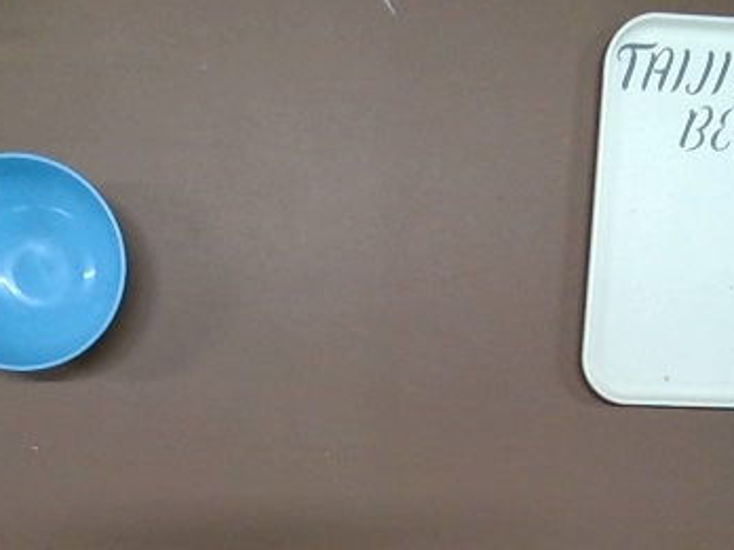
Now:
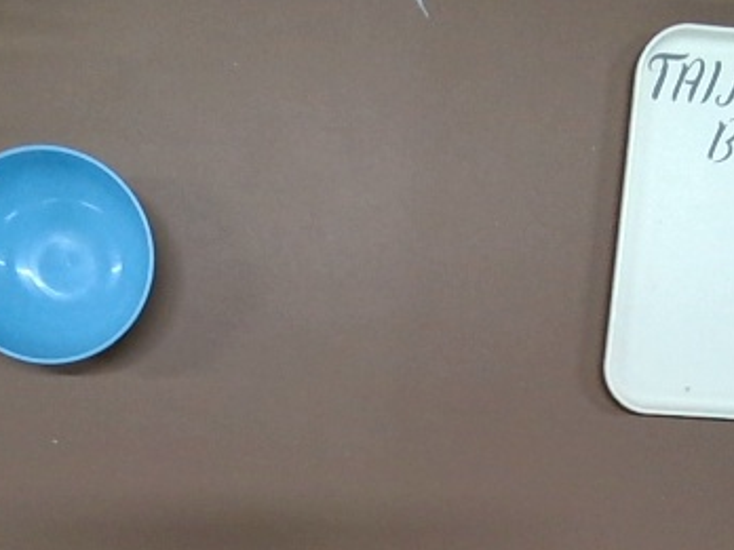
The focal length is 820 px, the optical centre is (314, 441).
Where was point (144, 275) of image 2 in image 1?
[117, 279]
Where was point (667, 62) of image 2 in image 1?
[635, 51]
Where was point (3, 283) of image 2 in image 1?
out of view
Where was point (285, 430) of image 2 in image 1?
[265, 431]
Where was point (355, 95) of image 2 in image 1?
[324, 94]
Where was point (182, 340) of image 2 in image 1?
[159, 343]
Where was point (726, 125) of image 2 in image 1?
[697, 113]
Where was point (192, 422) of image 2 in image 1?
[172, 425]
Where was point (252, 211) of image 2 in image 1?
[224, 213]
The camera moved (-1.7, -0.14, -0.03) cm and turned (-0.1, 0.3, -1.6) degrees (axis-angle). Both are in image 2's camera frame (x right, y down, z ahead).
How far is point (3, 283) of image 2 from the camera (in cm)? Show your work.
In image 1: out of view, so can't triangulate
Estimated depth ~ 54.3 cm
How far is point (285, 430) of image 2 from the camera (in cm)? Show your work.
In image 1: (265, 431)
Lens distortion: small
Corrected for the turn = (265, 431) rotated by (0.1, -0.3, 1.6) degrees = (261, 428)
Parallax in x = 261 - 285 = -24 px
Pixels from centre = 261 - 314 = -53 px
Depth = (focal length * move right - pixels from centre * move ahead) / parallax = (820 * (-1.7) - (-53) * (-0.03)) / (-24) = (-1394 - 1.59) / (-24) = -1395.59 / (-24) = 58.1 cm
